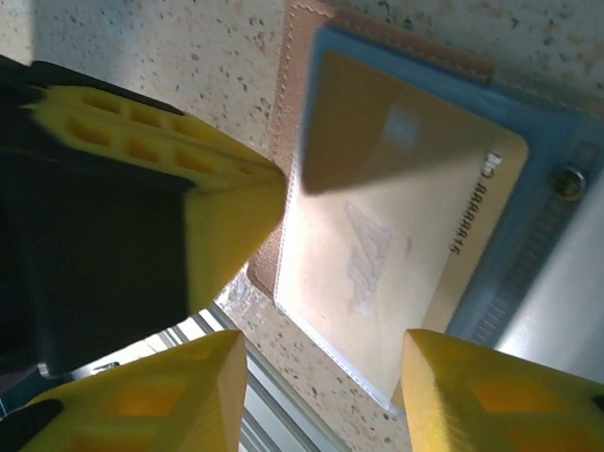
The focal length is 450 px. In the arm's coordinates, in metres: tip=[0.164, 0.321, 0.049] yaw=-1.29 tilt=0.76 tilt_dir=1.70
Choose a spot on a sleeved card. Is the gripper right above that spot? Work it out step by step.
Sleeved card: pixel (397, 238)
Spot straight below the gripper: (401, 294)
Error right in the picture ≈ -0.002 m
Error up in the picture ≈ 0.015 m
Picture right, in the arm's axes = (cos(yaw), sin(yaw)) = (cos(-1.29), sin(-1.29)) = (0.277, -0.961)
Picture up, in the arm's axes = (-sin(yaw), cos(yaw)) = (0.961, 0.277)
Move = error right × picture right + error up × picture up = -0.002 × (0.277, -0.961) + 0.015 × (0.961, 0.277) = (0.014, 0.006) m
Target = tip + move = (0.164, 0.321) + (0.014, 0.006) = (0.178, 0.327) m
Length of the move = √(0.014² + 0.006²) = 0.015 m
Lined up (within 0.02 m)? 0.015 < 0.02, so yes
